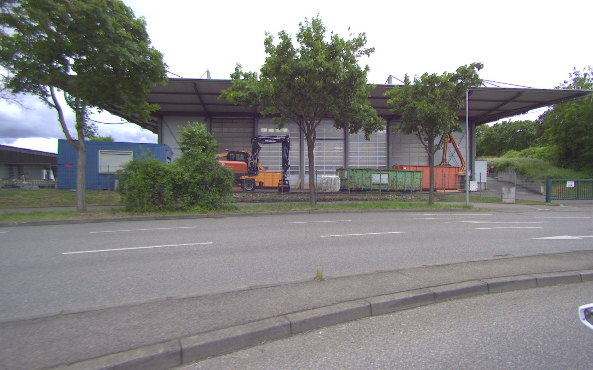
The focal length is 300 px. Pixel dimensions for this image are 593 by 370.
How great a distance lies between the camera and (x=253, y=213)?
14.2 m

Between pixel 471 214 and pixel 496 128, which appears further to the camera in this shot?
pixel 496 128

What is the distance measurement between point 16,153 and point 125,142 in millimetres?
14338

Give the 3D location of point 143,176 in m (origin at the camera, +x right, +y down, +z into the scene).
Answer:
(-6.88, -0.47, 13.47)

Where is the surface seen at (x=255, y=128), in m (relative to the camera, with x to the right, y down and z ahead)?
(-4.63, -6.14, 32.85)

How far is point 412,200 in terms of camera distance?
19.6 metres

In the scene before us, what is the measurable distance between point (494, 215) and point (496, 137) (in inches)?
2888

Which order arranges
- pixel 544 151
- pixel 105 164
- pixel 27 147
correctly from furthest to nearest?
pixel 544 151, pixel 27 147, pixel 105 164

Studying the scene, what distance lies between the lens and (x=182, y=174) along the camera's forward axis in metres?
13.7

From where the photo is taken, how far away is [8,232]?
28.1 feet

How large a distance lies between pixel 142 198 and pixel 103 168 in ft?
25.4

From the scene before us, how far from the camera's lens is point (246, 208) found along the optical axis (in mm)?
14919

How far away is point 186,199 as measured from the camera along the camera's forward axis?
13987 millimetres

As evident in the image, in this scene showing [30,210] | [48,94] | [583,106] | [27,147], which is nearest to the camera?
[48,94]

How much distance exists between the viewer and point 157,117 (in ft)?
103

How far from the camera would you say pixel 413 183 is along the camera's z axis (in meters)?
24.8

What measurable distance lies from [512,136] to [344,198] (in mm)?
73811

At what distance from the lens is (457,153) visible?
33.4 metres

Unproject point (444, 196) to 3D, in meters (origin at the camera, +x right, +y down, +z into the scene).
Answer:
(11.25, 0.66, 23.44)

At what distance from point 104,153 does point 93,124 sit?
6850mm

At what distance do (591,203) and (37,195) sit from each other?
34154 millimetres

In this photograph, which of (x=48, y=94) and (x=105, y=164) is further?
(x=105, y=164)

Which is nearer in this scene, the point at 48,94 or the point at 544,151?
the point at 48,94
